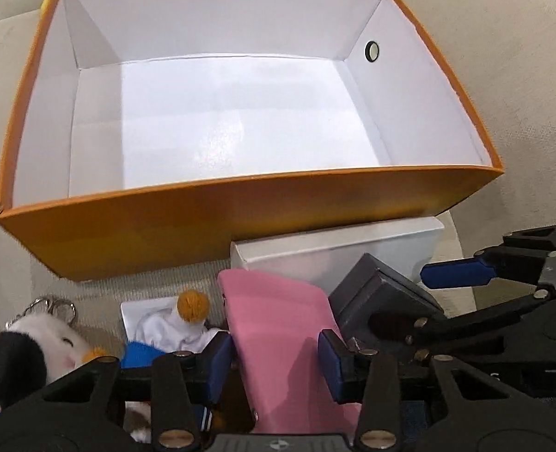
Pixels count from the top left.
The dark grey case at column 382, row 298 lies at roughly 7.4 inches from the camera.
Going straight from the dark grey case at column 382, row 298 to the white flat box at column 336, row 248 covers 1.6 inches.
The camera sees the beige sofa at column 530, row 63 at a depth of 9.4 inches.
Relative to the camera, the white flat box at column 336, row 248 sits at a depth of 7.9 inches.
From the viewpoint of this photo, the empty orange box at column 229, row 206 is 6.2 inches away.
